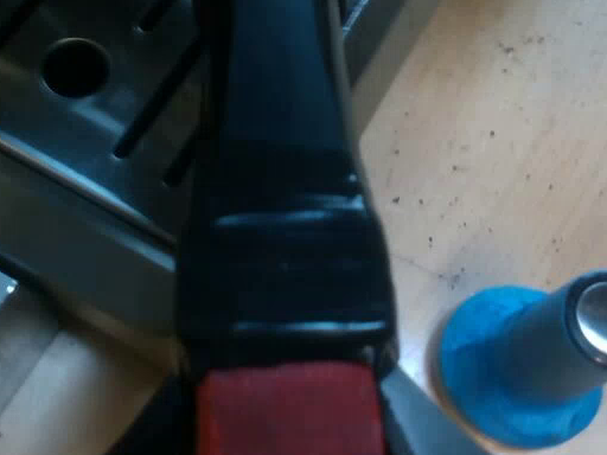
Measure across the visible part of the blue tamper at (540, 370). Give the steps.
Actual span ≈ 4.7 cm
Opposite edges: (527, 288), (552, 445)
Span in pixels = √((552 - 527)² + (445 - 288)²) = 159 px
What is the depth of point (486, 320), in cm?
21.9
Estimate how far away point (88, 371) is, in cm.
22.7
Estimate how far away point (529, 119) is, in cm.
26.4
